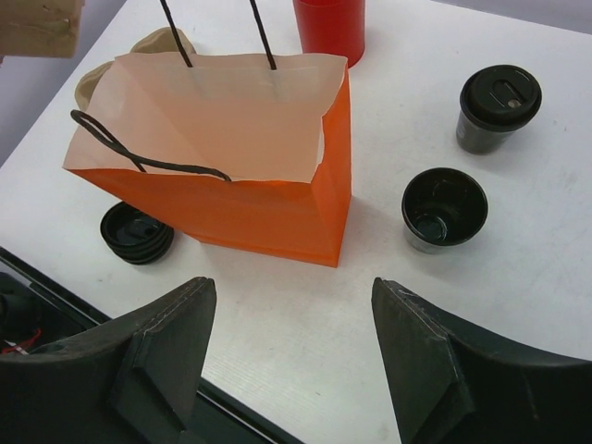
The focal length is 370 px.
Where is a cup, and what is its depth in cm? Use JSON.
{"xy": [502, 96], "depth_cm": 42.4}
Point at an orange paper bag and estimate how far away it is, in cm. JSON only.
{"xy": [228, 147], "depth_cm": 41.1}
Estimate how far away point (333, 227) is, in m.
0.39
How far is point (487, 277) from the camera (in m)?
0.46
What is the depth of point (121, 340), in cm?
7.5
